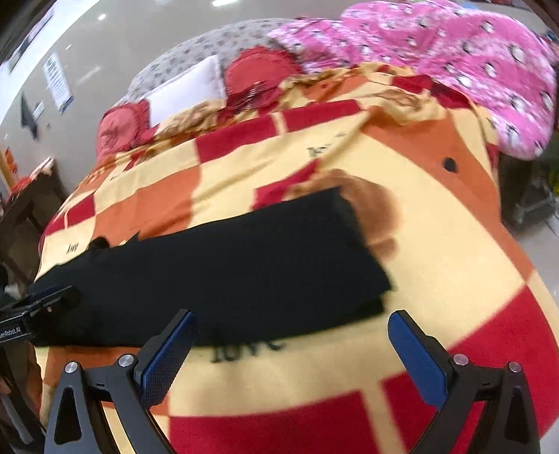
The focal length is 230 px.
Checking: how far is point (153, 270) from point (134, 239), in centimeters? Digits only. 9.9
Say the depth of point (362, 169). Use centimeters. Digits only. 22.9
Taking point (153, 270) as the reference, how far behind it is point (134, 239) in depth, in centimeters? Digits only. 6.7
